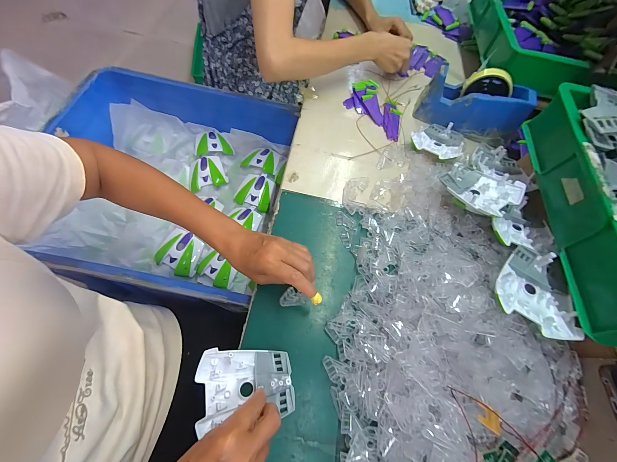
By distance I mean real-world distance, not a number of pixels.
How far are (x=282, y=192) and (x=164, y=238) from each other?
0.311 metres

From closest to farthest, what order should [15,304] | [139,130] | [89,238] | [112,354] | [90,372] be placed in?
[15,304] < [90,372] < [112,354] < [89,238] < [139,130]

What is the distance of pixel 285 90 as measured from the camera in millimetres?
758

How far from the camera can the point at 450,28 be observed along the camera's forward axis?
0.729m

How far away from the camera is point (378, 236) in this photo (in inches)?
16.76

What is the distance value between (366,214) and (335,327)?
194 mm

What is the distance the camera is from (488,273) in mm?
371

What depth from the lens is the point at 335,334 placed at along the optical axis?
357mm

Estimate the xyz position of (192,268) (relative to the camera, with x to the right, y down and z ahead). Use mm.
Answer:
(-255, 82, 570)

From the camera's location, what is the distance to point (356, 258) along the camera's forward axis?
41.5cm

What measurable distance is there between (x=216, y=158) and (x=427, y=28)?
697 millimetres

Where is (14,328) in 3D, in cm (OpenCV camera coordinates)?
(-24.5, 8.1, 21.6)

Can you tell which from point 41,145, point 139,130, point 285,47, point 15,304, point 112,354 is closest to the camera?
point 15,304

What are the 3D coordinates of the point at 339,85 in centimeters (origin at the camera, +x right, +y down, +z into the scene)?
(7.0, -33.1, 59.0)

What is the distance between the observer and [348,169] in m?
0.491

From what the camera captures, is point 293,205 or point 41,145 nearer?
point 41,145

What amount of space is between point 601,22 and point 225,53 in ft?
2.830

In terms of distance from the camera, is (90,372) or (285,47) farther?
(285,47)

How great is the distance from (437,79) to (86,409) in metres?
0.748

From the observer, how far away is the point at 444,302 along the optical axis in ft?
1.116

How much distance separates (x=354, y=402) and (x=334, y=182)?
1.115 feet

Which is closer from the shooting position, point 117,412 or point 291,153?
point 117,412

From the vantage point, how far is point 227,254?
0.348 metres
